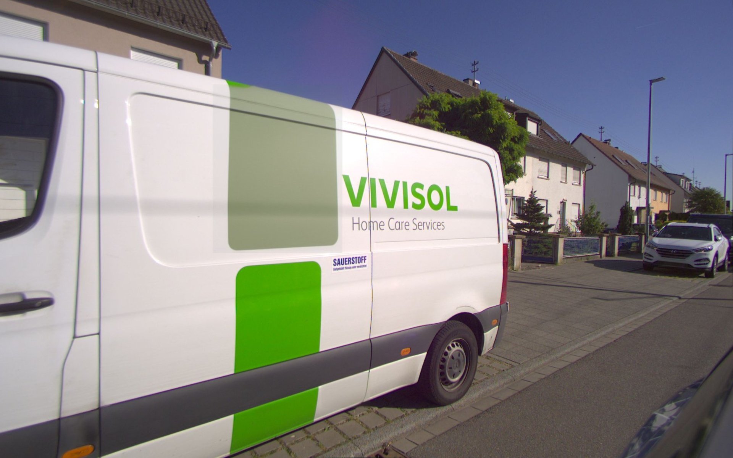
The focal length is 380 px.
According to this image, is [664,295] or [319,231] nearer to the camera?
[319,231]

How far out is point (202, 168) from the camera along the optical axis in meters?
1.92

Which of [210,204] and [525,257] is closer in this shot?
[210,204]

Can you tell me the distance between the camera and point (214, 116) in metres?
1.98

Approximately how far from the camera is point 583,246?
48.1 ft

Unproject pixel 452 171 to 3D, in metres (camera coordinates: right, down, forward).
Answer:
(0.78, -0.44, 3.23)

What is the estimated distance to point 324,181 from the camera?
2378 mm

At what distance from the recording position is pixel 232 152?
2027 mm

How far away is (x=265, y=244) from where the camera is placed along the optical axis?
2089 millimetres

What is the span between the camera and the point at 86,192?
5.24ft

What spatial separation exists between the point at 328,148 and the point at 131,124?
3.63 ft

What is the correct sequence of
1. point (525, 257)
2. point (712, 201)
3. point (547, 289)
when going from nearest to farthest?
point (547, 289)
point (525, 257)
point (712, 201)

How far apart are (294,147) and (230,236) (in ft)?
2.06

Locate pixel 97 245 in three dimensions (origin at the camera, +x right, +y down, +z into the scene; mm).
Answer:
(-1118, 88, 1605)

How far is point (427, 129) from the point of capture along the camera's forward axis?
3.05 metres

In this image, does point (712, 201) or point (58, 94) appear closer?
point (58, 94)

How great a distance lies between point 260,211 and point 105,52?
3.21 feet

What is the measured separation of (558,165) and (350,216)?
91.2 ft

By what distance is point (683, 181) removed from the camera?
5702 cm

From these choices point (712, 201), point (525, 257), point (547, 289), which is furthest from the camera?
point (712, 201)

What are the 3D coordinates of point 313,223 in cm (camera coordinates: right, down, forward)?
(-29, -1, 228)

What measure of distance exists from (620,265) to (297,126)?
14202 millimetres

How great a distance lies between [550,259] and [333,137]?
12882 mm
